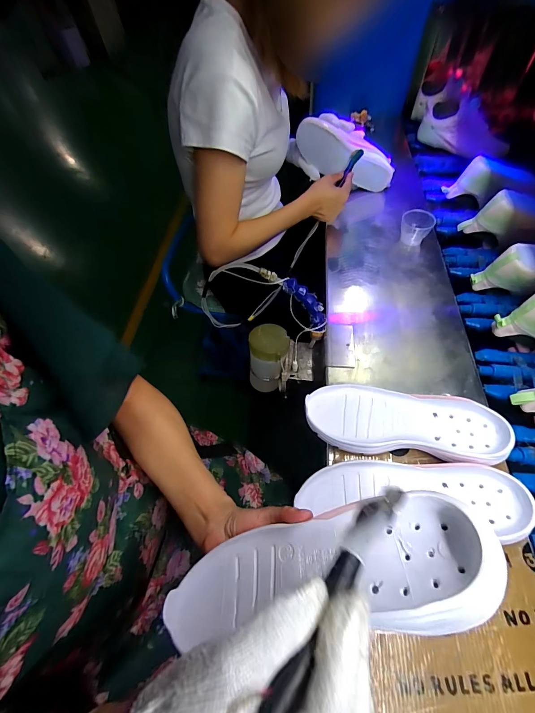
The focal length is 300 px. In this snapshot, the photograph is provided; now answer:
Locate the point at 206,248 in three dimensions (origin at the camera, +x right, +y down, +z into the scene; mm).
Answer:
(-120, -212, 593)

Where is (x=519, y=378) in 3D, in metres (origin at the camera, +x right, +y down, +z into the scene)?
(0.420, 0.036, 0.504)

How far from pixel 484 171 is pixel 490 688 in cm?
88.2

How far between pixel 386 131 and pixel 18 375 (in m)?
1.256

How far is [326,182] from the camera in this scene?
2.099 feet

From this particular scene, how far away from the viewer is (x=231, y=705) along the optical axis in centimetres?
14.5

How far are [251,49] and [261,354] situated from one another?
0.473 metres

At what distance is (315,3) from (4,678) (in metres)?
0.866

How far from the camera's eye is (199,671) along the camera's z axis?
16.0 centimetres

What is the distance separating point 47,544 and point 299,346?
455 millimetres

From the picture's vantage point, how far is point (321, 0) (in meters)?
0.485

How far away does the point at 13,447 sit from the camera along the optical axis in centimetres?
19.3

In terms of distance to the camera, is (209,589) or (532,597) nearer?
(209,589)

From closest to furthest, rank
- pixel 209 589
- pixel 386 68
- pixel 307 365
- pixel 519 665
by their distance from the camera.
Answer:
1. pixel 209 589
2. pixel 519 665
3. pixel 307 365
4. pixel 386 68

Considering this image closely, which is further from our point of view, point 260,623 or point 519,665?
point 519,665

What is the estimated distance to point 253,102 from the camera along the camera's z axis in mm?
478

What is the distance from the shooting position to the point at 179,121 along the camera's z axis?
19.47 inches

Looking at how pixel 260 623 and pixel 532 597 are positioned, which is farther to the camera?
pixel 532 597

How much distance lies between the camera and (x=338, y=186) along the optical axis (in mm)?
648

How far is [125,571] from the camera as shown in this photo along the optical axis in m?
0.335

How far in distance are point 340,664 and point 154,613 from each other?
13.31 inches

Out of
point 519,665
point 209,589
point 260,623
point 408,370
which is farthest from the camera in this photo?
point 408,370

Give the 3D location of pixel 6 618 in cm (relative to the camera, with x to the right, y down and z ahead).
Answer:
(-15.7, 15.8, 18.3)
